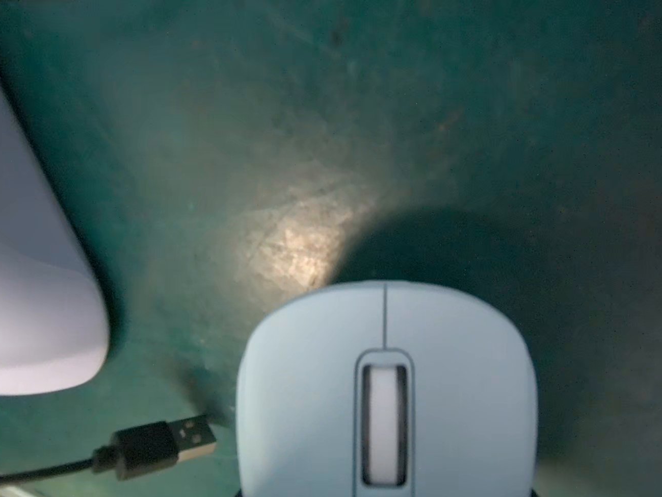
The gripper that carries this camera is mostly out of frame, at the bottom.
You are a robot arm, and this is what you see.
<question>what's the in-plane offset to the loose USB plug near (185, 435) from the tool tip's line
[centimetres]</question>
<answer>Left by 6.2 cm, up by 0.6 cm</answer>
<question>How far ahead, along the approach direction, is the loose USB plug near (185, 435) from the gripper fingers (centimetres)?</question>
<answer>1.1 cm</answer>
